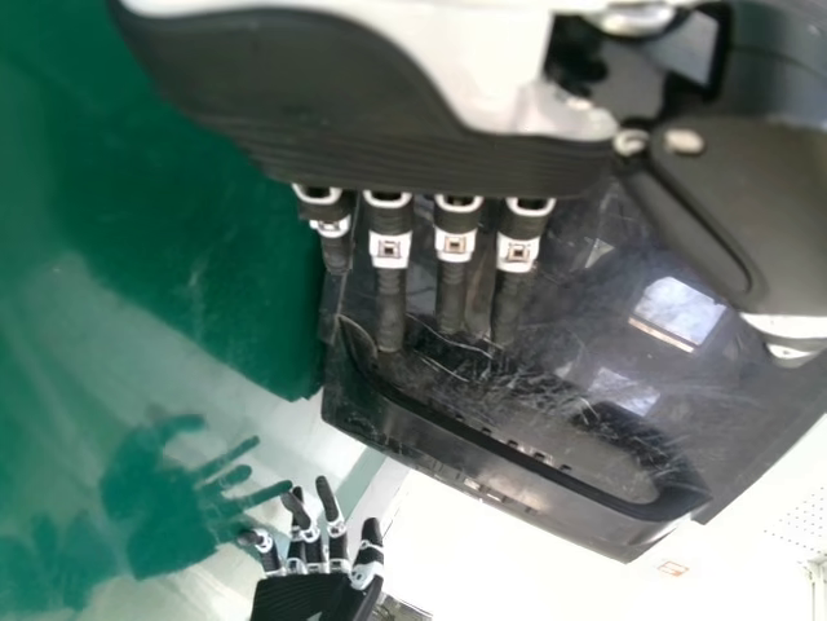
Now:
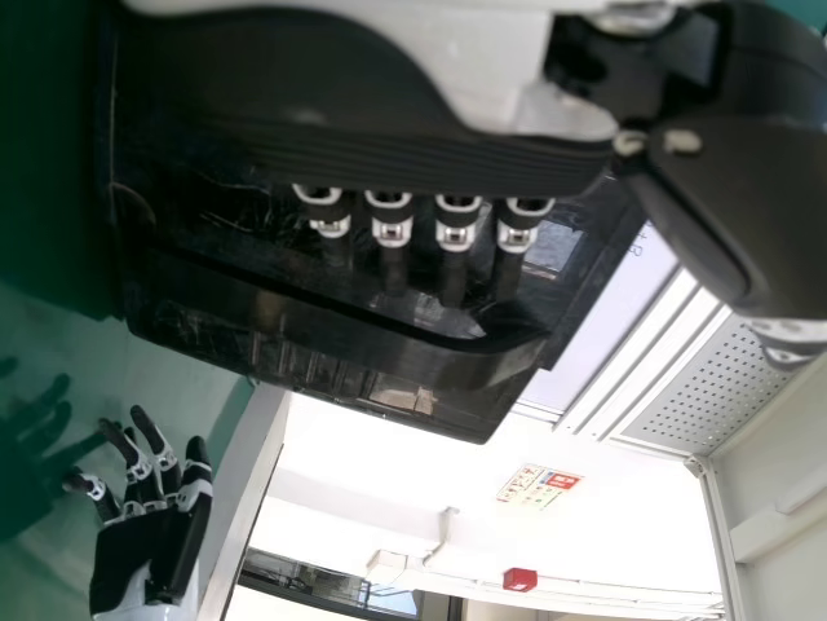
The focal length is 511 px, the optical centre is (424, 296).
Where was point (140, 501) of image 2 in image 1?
[303, 559]
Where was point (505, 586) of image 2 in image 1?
out of view
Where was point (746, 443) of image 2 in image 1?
out of view
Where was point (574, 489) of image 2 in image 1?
[682, 577]
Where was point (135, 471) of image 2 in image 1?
[303, 533]
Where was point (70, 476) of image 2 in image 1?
[237, 524]
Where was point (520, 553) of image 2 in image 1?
out of view
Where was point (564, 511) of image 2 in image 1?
[669, 595]
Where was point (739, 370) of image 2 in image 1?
out of view
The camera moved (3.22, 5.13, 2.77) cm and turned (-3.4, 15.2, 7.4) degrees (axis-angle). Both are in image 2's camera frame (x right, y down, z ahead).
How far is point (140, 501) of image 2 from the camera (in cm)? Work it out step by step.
Match in image 1: (303, 559)
Lens distortion: too large to triangulate
Depth by eye ≈ 28.5 cm
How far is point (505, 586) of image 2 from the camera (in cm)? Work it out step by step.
Match in image 1: out of view, so can't triangulate
Depth by eye ≈ 82.9 cm
